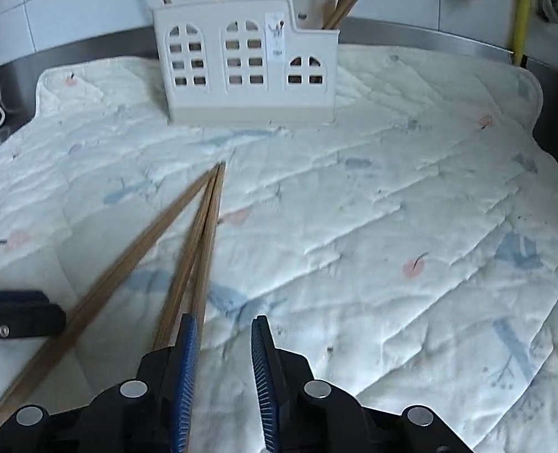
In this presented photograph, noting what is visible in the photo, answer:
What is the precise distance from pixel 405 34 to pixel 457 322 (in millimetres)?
364

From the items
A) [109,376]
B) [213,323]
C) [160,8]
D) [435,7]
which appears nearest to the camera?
[109,376]

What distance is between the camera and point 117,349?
0.499ft

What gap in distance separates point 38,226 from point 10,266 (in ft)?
0.153

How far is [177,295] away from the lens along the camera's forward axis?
179mm

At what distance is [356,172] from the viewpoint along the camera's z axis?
0.285 meters

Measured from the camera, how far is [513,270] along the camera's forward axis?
0.636 ft

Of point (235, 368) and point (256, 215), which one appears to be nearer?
point (235, 368)

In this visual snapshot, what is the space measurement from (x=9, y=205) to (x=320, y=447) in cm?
33.2

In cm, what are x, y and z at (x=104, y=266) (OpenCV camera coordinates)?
(-11.0, 2.5, 19.6)

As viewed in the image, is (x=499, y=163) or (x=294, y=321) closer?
(x=294, y=321)

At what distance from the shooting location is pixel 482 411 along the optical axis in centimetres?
12.5

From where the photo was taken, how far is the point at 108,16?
40.9 cm

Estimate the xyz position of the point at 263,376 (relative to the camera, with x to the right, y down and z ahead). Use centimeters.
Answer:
(-0.3, 4.3, 9.3)

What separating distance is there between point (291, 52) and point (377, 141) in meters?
0.124

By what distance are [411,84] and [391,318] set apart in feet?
1.097

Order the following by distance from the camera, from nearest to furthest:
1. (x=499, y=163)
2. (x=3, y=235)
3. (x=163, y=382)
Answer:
(x=163, y=382)
(x=3, y=235)
(x=499, y=163)

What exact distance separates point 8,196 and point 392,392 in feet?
1.187

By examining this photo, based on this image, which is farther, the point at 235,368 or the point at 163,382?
the point at 235,368

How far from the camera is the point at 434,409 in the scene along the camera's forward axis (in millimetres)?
130

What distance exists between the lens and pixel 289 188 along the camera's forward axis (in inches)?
10.45

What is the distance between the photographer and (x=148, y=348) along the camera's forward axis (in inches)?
6.05

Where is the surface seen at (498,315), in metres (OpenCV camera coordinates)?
(0.132, 0.050, 0.167)
